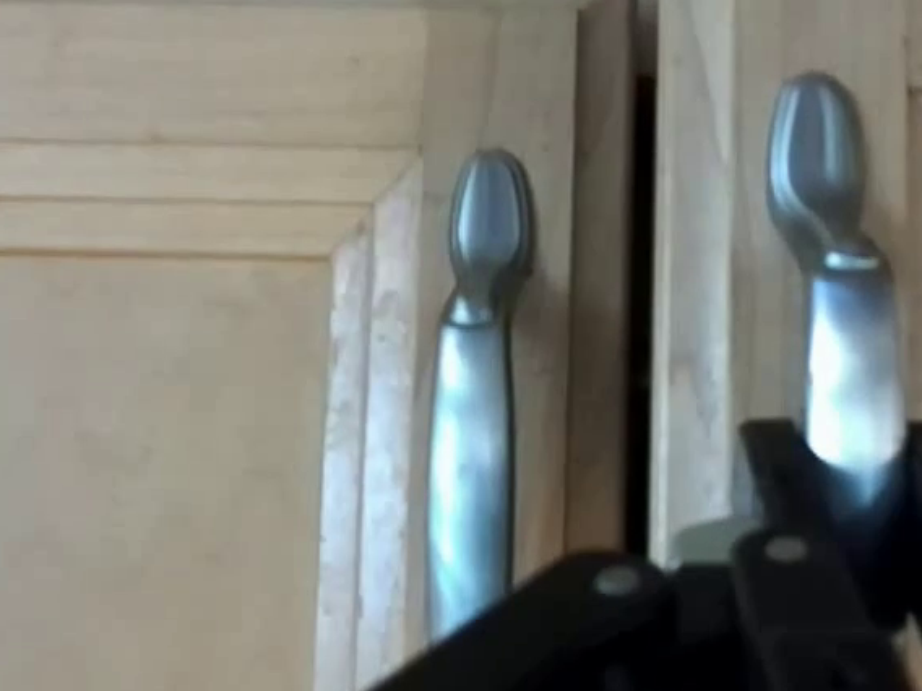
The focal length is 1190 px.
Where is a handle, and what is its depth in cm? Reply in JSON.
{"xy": [491, 201], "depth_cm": 20.7}
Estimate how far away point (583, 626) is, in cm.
11.1
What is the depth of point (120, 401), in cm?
22.2
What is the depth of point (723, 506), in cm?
18.0
